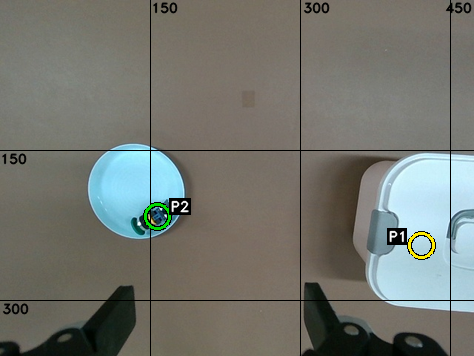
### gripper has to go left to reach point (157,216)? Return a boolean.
true

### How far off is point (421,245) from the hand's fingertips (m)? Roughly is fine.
0.38 metres

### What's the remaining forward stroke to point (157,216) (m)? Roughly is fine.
0.37 metres

